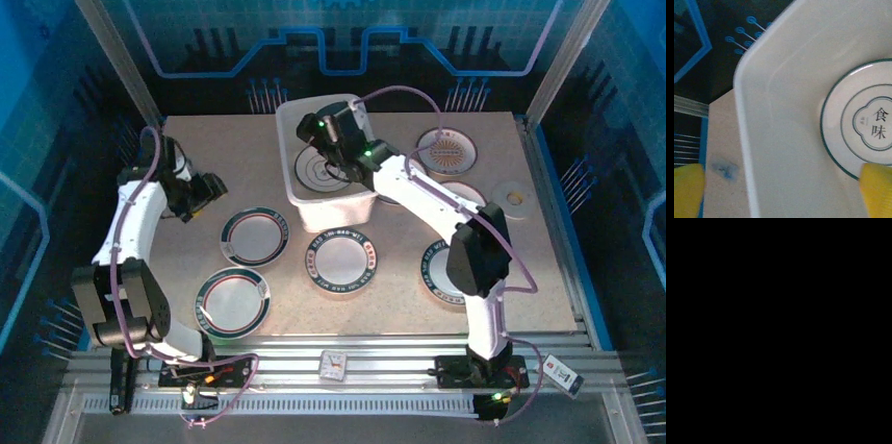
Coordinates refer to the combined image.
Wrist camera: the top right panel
### gripper pushed 0.3m where it points... still short of the grey-motif plate at (878, 125)? (Y/N)
N.

### Does the grey-motif plate at (878, 125) appear on the left or right relative to the tool tip?
Right.

